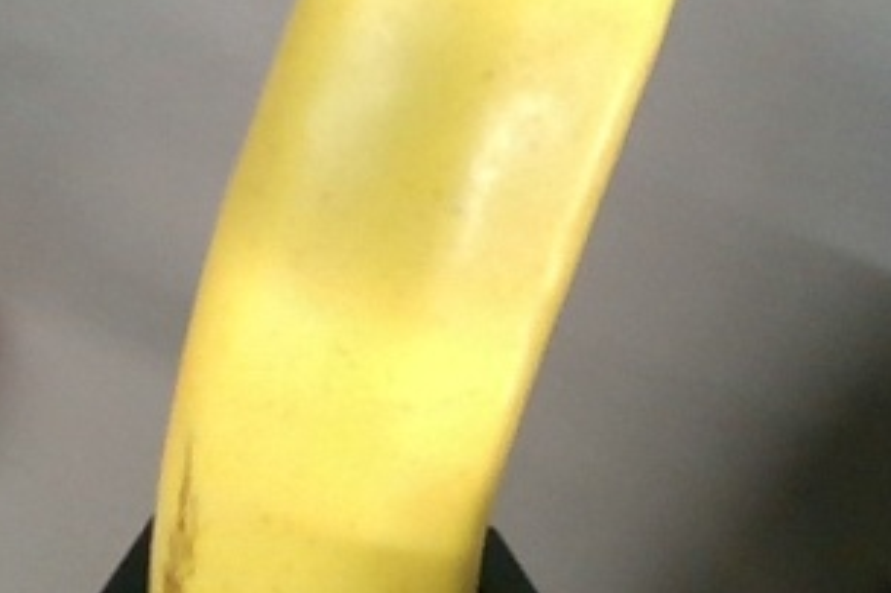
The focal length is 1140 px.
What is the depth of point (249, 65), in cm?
33.6
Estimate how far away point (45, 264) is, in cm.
36.2
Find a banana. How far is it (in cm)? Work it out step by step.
Location: (477, 27)
Edges: (224, 212), (566, 291)
Apparent size = √((566 - 224)² + (291 - 212)²) = 351 px
Actual size ≈ 3.4 cm
Distance = focal length × actual size / apparent size = 1140 × 3.4 / 351 = 11.0 cm
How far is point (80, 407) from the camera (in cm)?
37.2
